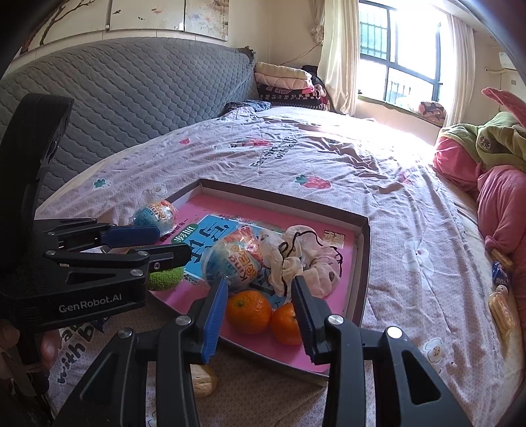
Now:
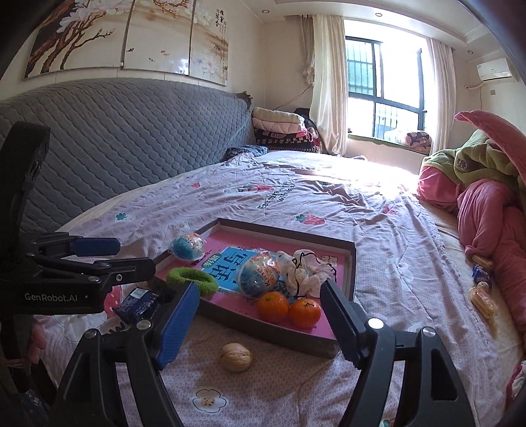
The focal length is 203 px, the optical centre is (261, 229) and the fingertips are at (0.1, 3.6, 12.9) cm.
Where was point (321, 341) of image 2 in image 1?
[305, 373]
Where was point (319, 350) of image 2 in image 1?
[304, 379]
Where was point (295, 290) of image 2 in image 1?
[282, 293]
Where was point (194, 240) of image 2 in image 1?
[161, 211]
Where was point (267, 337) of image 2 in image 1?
[239, 351]
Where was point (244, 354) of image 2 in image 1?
[203, 381]
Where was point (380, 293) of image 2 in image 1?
[396, 292]
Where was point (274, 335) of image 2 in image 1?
[247, 353]
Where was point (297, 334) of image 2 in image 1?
[273, 362]
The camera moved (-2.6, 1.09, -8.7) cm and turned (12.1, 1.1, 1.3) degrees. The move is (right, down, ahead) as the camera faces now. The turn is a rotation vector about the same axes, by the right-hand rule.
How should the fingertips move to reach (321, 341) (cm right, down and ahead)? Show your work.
Same point in image 1: (305, 373)
Lens distortion: too large to triangulate
Depth by eye ≈ 17.7 cm
Right of the camera ≈ 6.1 cm
Down from the camera ≈ 11.4 cm
From the fingertips = (right, down, depth) − fingertips = (6.1, 11.4, 17.7) − (0.1, 3.6, 12.9) = (6.0, 7.8, 4.8) cm
If I closed now, would that point be between the fingertips? no
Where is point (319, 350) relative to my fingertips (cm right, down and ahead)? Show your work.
Same point in image 1: (304, 379)
Lens distortion: too large to triangulate
Depth by eye ≈ 18.5 cm
Right of the camera ≈ 6.3 cm
Down from the camera ≈ 13.2 cm
From the fingertips = (right, down, depth) − fingertips = (6.3, 13.2, 18.5) − (0.1, 3.6, 12.9) = (6.2, 9.6, 5.6) cm
If I closed now, would that point be between the fingertips? no
